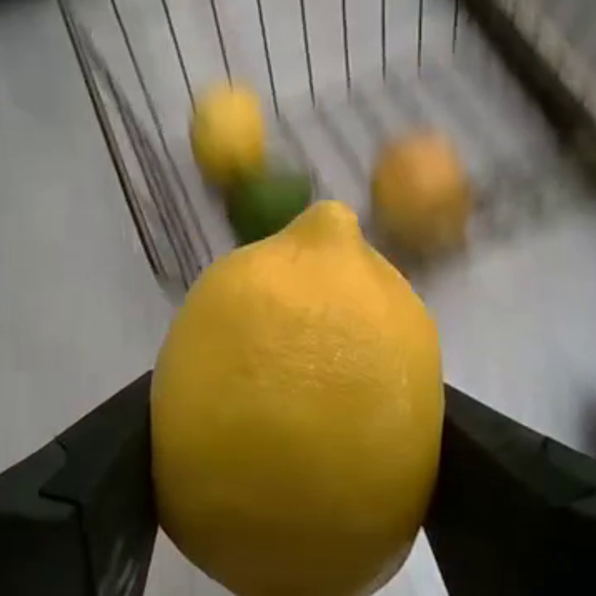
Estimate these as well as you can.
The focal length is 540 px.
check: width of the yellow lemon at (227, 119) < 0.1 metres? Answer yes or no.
yes

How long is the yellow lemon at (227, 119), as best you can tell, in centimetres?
Around 6.7 centimetres long.

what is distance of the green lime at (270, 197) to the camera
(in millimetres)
Maybe 313 millimetres.

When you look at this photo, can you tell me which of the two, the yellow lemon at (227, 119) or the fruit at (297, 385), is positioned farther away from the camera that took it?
It would be the yellow lemon.

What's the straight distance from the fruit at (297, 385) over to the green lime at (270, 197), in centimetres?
It's about 24.9 centimetres.

